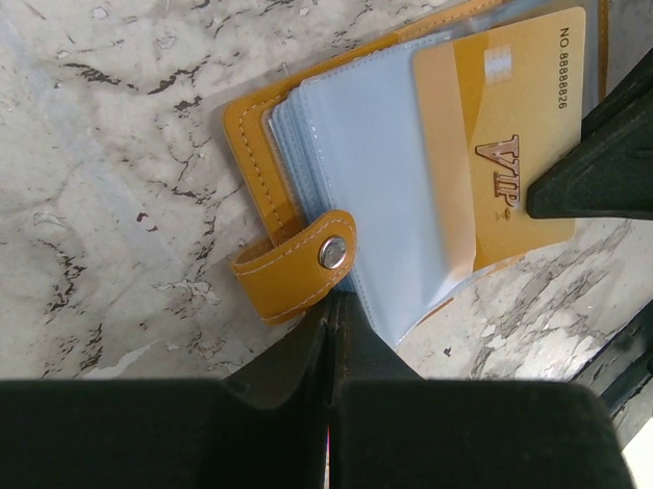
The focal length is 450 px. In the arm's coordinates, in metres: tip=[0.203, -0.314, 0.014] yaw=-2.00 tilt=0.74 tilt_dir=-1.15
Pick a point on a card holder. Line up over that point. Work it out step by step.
Card holder: pixel (283, 276)
Where the gripper would land: (327, 294)
Error right in the image ~ -0.022 m
Error up in the image ~ 0.017 m
Image right, in the arm's axes = (cos(yaw), sin(yaw)) = (cos(-2.00), sin(-2.00)) = (-0.416, -0.909)
Image up, in the arm's axes = (-sin(yaw), cos(yaw)) = (0.909, -0.416)
Move = error right * image right + error up * image up = -0.022 * (-0.416, -0.909) + 0.017 * (0.909, -0.416) = (0.025, 0.013) m
Target = tip + move = (0.203, -0.314) + (0.025, 0.013) = (0.228, -0.301) m
Length of the move = sqrt(0.025**2 + 0.013**2) = 0.028 m
Lined up before the move (within 0.02 m)? 0.028 >= 0.02, so no
